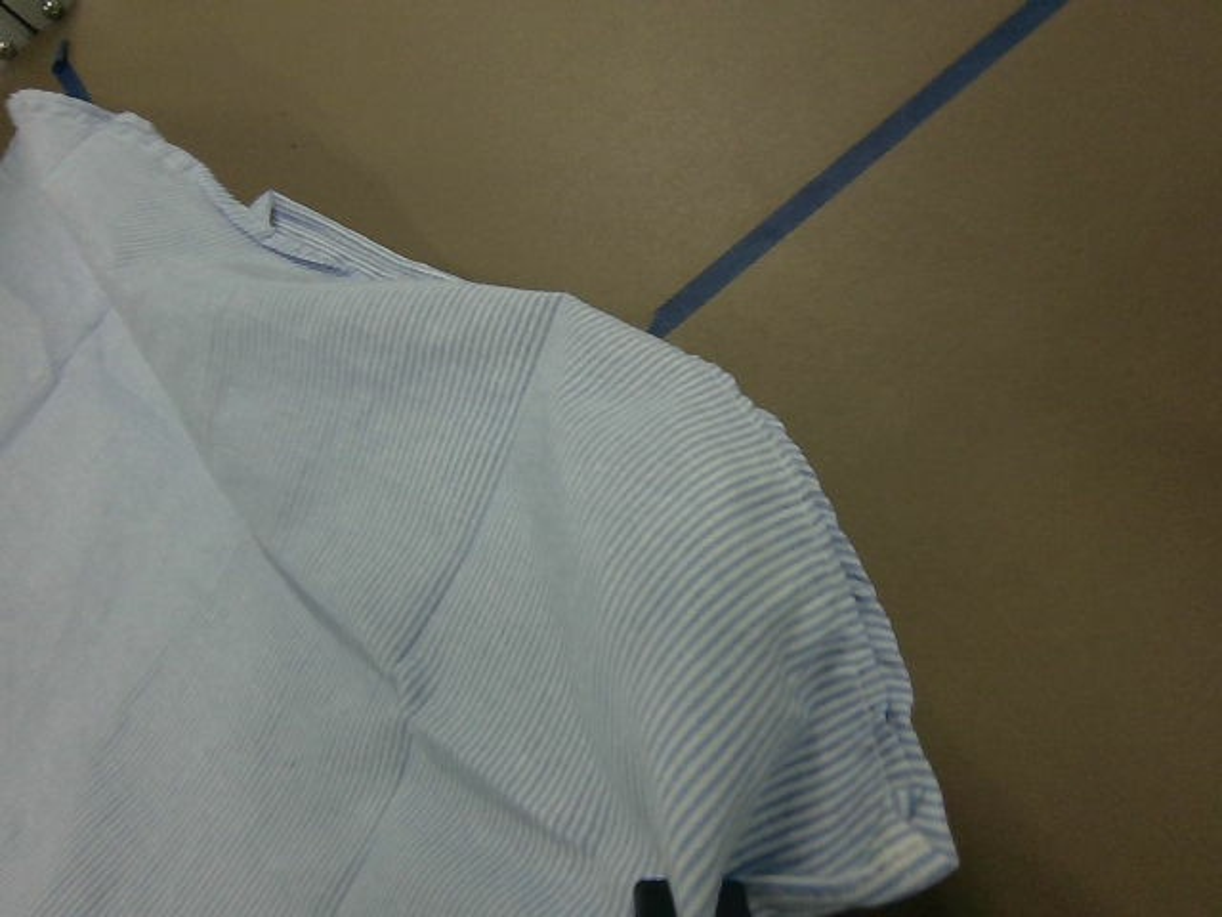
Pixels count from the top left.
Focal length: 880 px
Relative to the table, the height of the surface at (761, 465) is 3 inches.
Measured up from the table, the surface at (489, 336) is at 3 inches.
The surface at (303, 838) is 2 inches above the table.
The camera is 10 inches above the table.
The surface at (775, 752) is 3 inches above the table.
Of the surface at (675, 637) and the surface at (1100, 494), the surface at (675, 637) is higher.
